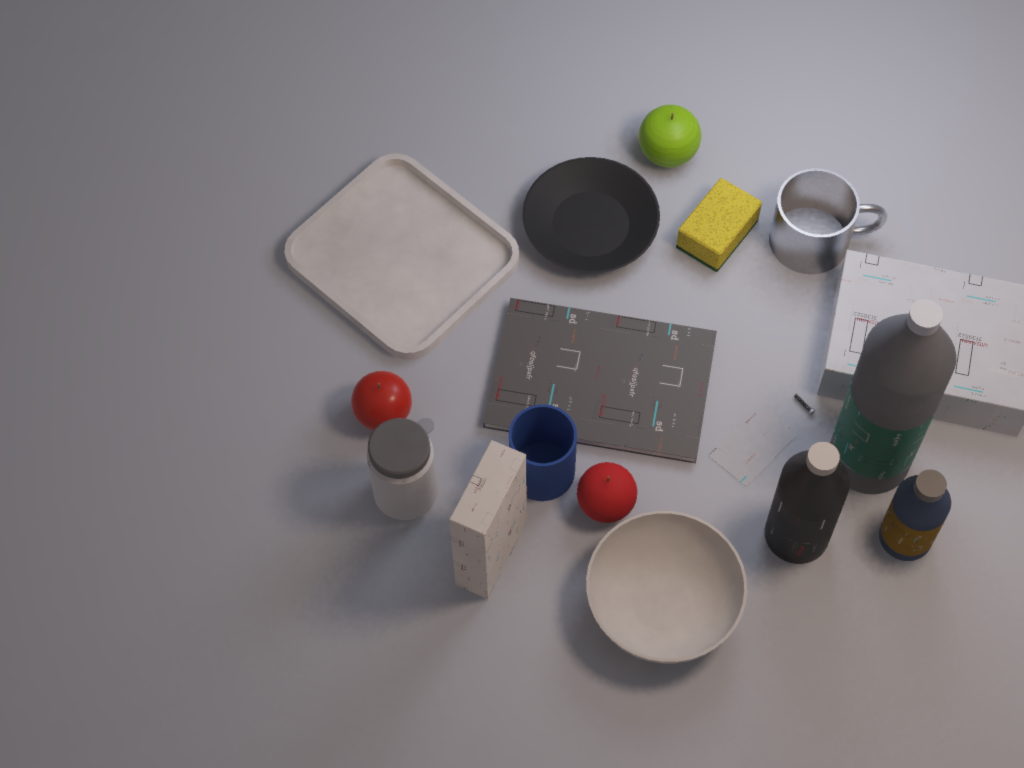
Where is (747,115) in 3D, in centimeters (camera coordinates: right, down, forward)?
(28.0, -31.9, 211.9)

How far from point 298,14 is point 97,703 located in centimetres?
88.8

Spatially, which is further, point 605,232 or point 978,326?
point 605,232

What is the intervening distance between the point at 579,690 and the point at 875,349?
452 mm

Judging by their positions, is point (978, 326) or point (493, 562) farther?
point (978, 326)

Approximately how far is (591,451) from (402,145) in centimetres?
45.4

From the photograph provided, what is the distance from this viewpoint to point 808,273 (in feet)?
6.611

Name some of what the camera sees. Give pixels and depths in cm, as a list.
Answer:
- box (489,519): 169.4 cm
- plate (591,215): 205.1 cm

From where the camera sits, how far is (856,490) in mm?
1891

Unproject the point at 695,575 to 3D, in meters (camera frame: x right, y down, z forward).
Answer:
(0.190, 0.198, 1.844)

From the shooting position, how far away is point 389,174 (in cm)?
208.0

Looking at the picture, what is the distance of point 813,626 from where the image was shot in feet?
5.982

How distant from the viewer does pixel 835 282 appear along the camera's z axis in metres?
2.011

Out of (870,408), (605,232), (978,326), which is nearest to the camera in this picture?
(870,408)

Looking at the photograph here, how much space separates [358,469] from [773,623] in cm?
46.7

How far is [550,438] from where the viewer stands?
75.04 inches

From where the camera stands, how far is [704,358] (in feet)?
6.410

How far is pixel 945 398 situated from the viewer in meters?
1.885
